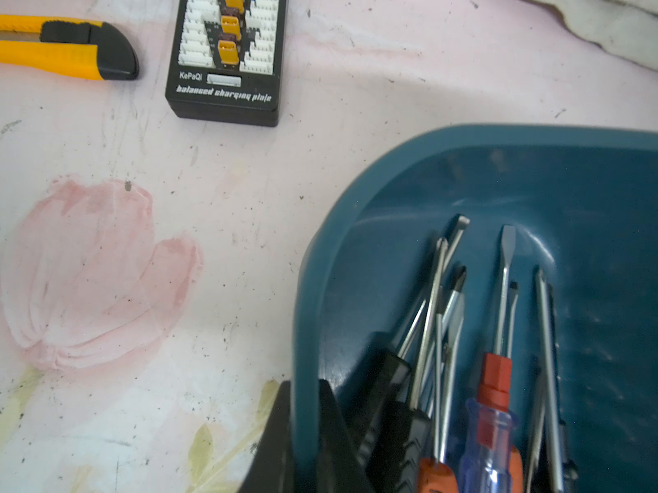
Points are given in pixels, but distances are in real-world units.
Q1. Any idea how far point (569, 399) is from point (59, 300)?
A1. 11.4 in

Q2. Now determine: point (59, 300) or point (551, 73), which is farther from the camera?
A2. point (551, 73)

Q3. Not the pixel distance, the real one: how far is point (551, 73) from point (242, 143)?
A3. 8.9 in

Q4. What's the z-distance of point (569, 399) from the camera?
A4. 6.3 in

Q5. Looking at this photo, what's the depth of point (242, 143)?
A5. 6.9 in

Q6. Estimate the distance that separates point (21, 44) and point (17, 152).
A6. 2.4 in

Q7. For this image, determine the depth of point (17, 152).
A7. 6.1 in

